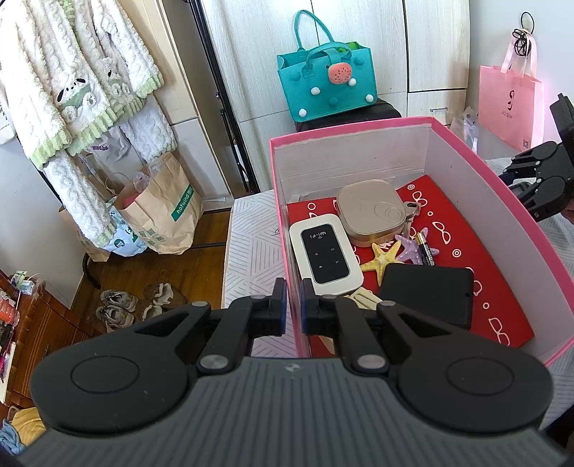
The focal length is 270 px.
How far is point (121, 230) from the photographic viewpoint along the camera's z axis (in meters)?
0.946

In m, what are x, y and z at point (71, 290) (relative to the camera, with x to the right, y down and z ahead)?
(-1.127, 0.351, 0.997)

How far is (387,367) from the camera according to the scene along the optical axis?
0.187 ft

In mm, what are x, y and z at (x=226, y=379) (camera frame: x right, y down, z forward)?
(-15, 37, 53)

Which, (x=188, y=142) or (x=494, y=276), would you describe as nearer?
(x=494, y=276)

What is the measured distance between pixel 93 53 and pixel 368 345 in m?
0.946

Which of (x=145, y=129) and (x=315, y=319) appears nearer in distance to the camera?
(x=315, y=319)

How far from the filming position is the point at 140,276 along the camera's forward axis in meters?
1.158

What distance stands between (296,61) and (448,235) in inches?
29.72

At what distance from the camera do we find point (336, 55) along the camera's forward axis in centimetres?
66.8

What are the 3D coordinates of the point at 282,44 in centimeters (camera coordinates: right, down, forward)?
(-2.9, -60.5, 77.1)

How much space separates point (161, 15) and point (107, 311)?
1.263m

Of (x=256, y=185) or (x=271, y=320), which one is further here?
(x=256, y=185)

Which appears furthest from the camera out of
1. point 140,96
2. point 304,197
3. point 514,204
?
point 140,96

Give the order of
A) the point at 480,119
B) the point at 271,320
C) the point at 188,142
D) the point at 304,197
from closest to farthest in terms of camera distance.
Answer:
the point at 271,320 → the point at 304,197 → the point at 480,119 → the point at 188,142

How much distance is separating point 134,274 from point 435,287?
1.348m

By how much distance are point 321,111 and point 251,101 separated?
28.7 cm

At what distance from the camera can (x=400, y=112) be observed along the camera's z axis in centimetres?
101.2

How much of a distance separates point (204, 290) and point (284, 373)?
1094mm

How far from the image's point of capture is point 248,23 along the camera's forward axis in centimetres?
70.3

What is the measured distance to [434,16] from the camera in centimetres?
70.1

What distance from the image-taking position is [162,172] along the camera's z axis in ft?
3.037

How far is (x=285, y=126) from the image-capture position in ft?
3.295
